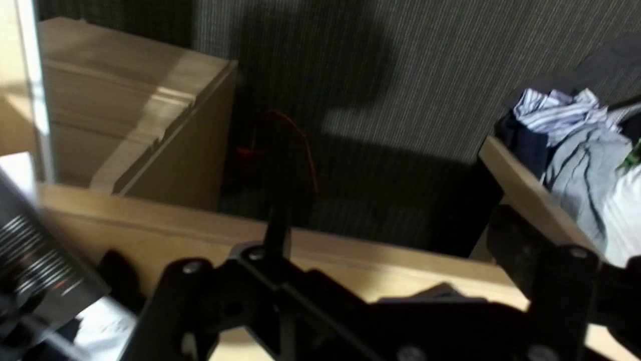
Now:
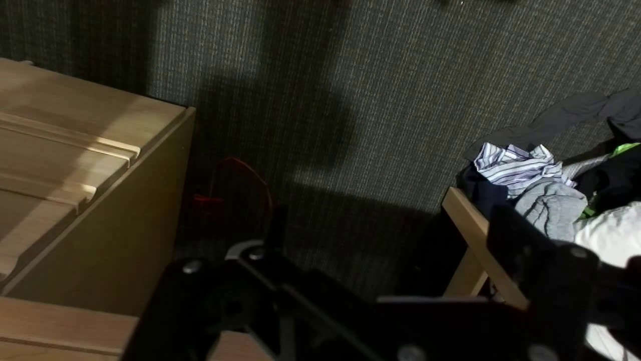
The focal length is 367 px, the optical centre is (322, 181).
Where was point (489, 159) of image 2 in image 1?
[530, 106]
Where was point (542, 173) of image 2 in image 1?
[585, 119]
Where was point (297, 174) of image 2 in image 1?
[335, 126]
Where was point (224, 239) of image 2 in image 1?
[266, 189]
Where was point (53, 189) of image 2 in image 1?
[130, 130]
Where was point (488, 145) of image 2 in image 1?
[529, 91]
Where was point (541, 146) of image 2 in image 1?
[586, 90]
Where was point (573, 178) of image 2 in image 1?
[618, 123]
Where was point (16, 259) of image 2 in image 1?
[112, 185]
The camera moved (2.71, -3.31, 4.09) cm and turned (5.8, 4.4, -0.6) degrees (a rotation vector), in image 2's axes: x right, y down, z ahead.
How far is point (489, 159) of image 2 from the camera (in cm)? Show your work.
Match in image 1: (530, 106)
Lens distortion: small
Corrected for the turn = (530, 106) rotated by (-5.8, -4.4, 0.6) degrees = (492, 148)
Shift in y = 148 - 159 = -11 px
Pixels from centre = 148 - 181 = -33 px
Depth = (focal length · move down - pixels from centre · move ahead) / shift = (367 · (-3.31) - (-33) · 4.09) / (-11) = (-1214.77 - (-134.97)) / (-11) = -1079.8 / (-11) = 98.2 cm
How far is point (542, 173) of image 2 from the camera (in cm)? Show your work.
Match in image 1: (585, 119)
Lens distortion: small
Corrected for the turn = (585, 119) rotated by (-5.8, -4.4, 0.6) degrees = (542, 161)
Shift in y = 161 - 173 = -12 px
Pixels from centre = 161 - 181 = -20 px
Depth = (focal length · move down - pixels from centre · move ahead) / shift = (367 · (-3.31) - (-20) · 4.09) / (-12) = (-1214.77 - (-81.8)) / (-12) = -1132.97 / (-12) = 94.4 cm
